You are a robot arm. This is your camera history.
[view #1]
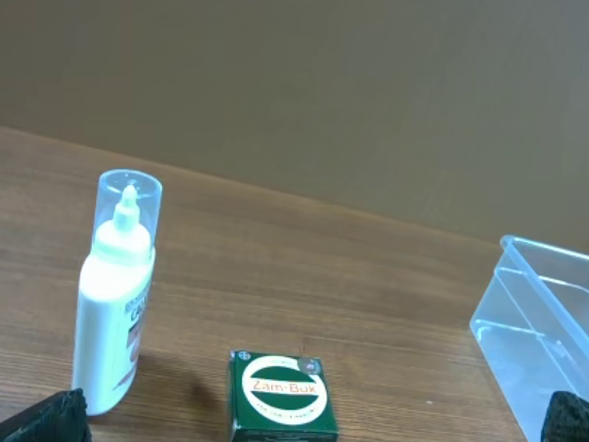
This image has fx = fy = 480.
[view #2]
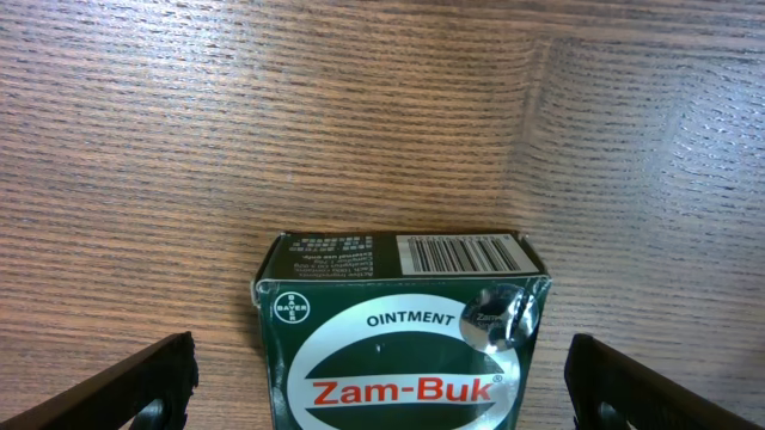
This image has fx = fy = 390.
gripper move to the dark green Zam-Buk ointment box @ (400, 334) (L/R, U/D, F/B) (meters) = right by 0.005, then up by 0.010, then back by 0.004
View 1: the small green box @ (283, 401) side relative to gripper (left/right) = left
